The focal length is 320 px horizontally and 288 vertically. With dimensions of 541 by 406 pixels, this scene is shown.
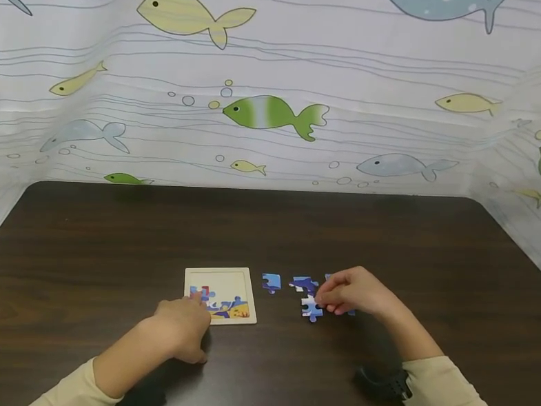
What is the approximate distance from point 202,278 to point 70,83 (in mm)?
380

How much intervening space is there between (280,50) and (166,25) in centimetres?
15.8

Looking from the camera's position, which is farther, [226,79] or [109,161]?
[109,161]

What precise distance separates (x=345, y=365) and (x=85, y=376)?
1.124 ft

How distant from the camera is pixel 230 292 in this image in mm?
508

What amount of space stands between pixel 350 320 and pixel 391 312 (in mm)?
106

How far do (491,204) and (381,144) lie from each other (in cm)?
36.3

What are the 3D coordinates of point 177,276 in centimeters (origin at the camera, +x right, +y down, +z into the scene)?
(-15.5, 13.7, 51.4)

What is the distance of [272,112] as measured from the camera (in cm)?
55.5

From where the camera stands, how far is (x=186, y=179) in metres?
0.646

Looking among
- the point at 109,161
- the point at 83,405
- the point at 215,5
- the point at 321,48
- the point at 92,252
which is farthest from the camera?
the point at 109,161

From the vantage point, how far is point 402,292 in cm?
62.6

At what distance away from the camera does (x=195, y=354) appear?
1.162ft

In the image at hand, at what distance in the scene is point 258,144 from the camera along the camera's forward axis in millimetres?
593

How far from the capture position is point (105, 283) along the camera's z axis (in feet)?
1.553

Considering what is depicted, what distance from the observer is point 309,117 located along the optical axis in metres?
0.556

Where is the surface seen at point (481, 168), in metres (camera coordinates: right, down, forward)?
(0.405, -0.075, 0.703)

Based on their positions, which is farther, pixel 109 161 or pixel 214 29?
pixel 109 161

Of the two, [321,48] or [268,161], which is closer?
[321,48]

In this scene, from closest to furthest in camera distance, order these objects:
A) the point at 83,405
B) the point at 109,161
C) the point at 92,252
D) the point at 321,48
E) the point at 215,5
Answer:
the point at 83,405
the point at 215,5
the point at 321,48
the point at 92,252
the point at 109,161

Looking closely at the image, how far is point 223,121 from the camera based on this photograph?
55.2 centimetres

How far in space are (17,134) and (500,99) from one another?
73.0cm

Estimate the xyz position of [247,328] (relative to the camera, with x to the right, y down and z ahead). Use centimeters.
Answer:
(-3.5, 20.7, 47.4)
